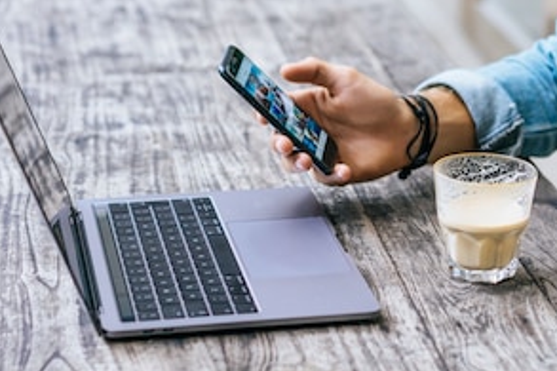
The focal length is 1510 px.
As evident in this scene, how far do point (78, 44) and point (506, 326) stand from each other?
1049 mm

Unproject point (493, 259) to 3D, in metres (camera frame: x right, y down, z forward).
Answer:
(0.20, 0.07, 1.37)

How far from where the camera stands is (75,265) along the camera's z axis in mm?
1331

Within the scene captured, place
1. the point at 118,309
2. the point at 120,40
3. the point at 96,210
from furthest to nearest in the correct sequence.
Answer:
the point at 120,40 → the point at 96,210 → the point at 118,309

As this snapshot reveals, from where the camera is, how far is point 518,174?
4.65ft

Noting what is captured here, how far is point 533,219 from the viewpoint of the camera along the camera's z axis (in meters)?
1.53

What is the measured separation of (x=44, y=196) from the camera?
1403 mm

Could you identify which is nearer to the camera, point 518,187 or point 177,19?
point 518,187

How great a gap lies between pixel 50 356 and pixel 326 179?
0.44 meters

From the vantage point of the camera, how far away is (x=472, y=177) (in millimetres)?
1427

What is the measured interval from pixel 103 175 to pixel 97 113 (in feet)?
0.78

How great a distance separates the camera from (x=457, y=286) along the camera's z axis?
4.50ft

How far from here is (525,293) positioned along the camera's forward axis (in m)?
1.35

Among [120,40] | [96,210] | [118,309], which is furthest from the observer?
[120,40]

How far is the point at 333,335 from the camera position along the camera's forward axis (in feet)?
4.19

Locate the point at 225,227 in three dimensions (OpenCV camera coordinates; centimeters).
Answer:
(-5, 4, 150)

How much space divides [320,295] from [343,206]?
0.25 m

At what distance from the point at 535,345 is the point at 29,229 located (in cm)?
54

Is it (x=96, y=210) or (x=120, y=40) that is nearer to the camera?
(x=96, y=210)

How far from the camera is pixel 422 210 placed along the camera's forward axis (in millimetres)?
1567

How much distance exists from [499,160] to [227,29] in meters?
0.85

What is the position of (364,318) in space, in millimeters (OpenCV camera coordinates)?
(73, 114, 1302)

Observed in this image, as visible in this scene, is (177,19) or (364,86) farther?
(177,19)
